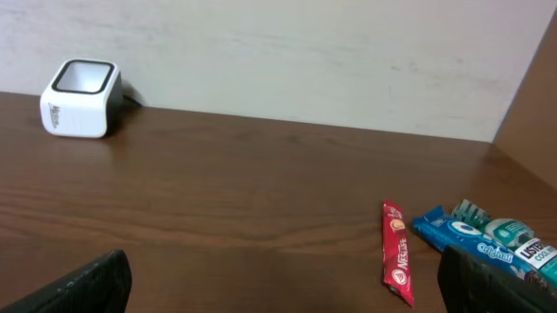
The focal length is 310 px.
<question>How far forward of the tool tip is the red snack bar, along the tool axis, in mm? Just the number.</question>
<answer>175</answer>
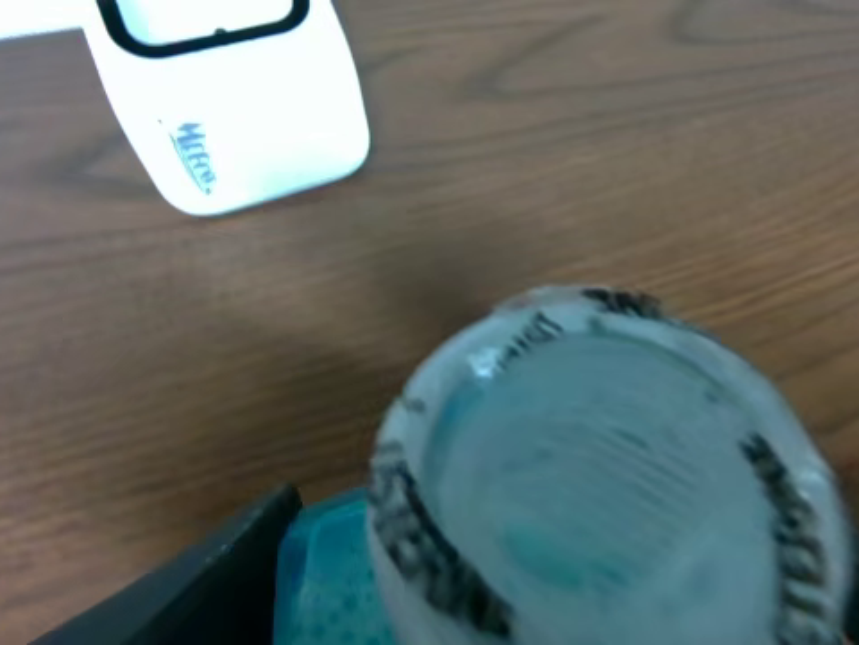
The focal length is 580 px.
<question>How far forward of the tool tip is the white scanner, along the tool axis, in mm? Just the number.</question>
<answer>156</answer>
